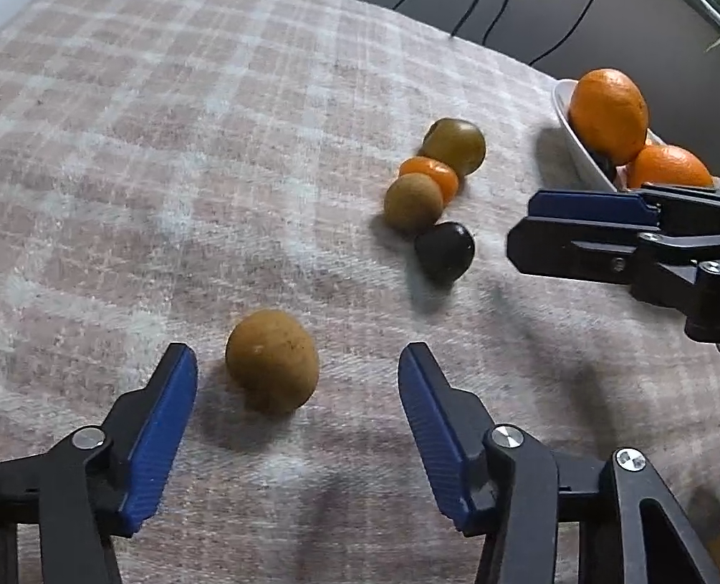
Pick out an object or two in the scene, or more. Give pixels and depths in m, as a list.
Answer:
- round tan-brown fruit (270, 361): 0.118 m

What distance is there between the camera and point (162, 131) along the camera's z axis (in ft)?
0.56

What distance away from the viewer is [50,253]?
126mm

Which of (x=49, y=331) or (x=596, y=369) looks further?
(x=596, y=369)

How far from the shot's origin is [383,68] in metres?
0.26

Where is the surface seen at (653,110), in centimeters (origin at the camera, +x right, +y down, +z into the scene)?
(47.7, -26.1, 53.8)

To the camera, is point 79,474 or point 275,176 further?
point 275,176

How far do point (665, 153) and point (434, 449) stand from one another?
0.28m

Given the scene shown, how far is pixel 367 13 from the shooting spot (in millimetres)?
300

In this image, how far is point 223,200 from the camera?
165mm

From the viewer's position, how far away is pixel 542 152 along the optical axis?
28.2 centimetres

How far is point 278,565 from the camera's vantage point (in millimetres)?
110

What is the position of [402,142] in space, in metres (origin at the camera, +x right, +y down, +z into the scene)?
(0.025, -0.080, 0.228)

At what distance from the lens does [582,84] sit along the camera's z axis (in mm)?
266

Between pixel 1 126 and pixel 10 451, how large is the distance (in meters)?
0.14

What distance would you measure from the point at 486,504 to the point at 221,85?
216 millimetres

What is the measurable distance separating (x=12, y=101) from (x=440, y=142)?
0.22m

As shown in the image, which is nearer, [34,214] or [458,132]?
[34,214]
